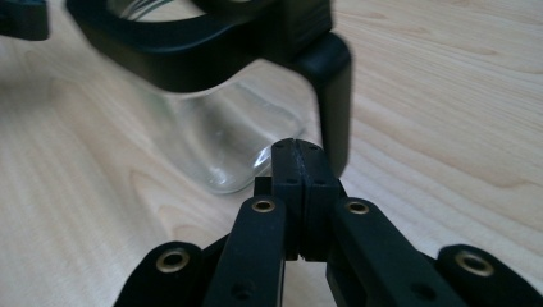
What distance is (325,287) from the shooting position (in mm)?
114

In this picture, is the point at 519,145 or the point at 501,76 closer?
the point at 519,145

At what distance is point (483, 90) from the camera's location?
0.575 ft

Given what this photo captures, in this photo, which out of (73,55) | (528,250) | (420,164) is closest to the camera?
(528,250)

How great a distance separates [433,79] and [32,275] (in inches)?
9.72

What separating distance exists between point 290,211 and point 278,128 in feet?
0.308

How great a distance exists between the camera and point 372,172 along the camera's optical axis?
0.145m

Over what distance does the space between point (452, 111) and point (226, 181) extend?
140 mm

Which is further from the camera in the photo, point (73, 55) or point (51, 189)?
point (73, 55)

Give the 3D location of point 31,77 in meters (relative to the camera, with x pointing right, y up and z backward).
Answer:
(-0.189, 0.060, -0.218)

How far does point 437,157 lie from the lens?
14.8cm

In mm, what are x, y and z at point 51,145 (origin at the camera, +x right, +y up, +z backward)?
(-137, 5, -173)

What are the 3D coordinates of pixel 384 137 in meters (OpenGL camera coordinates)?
(0.065, 0.009, -0.158)

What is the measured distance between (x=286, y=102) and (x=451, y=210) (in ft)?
0.356

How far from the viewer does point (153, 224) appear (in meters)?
0.136

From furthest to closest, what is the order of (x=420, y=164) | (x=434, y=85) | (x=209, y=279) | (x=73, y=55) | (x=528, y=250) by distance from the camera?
(x=73, y=55) → (x=434, y=85) → (x=420, y=164) → (x=528, y=250) → (x=209, y=279)

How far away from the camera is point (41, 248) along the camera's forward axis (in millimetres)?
132

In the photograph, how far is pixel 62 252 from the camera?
131 millimetres

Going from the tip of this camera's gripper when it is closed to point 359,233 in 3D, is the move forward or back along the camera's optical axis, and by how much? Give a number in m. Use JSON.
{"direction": "back", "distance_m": 0.050}

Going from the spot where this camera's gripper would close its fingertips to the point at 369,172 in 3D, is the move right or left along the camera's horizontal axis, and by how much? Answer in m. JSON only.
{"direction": "right", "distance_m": 0.043}

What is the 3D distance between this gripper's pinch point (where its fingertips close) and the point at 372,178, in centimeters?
5.3

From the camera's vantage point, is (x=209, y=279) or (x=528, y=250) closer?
(x=209, y=279)

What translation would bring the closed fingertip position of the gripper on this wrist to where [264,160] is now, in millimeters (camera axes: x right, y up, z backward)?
(-12, 2, -42)

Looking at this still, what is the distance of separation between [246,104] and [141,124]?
6.9 cm

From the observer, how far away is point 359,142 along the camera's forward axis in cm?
15.7

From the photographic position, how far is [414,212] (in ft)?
0.427

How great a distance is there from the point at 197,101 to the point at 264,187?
0.117m
